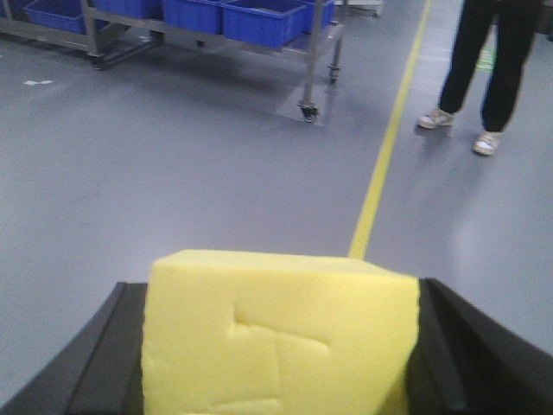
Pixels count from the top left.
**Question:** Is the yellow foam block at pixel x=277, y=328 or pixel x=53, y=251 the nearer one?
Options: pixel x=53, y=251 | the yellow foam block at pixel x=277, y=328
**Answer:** the yellow foam block at pixel x=277, y=328

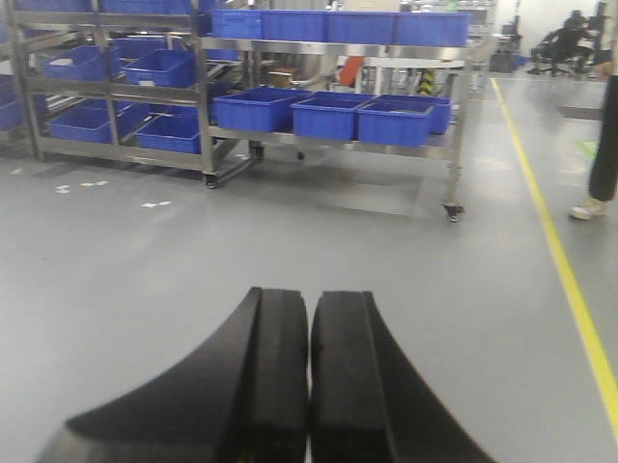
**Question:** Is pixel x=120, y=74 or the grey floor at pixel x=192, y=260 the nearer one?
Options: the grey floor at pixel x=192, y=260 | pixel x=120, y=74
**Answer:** the grey floor at pixel x=192, y=260

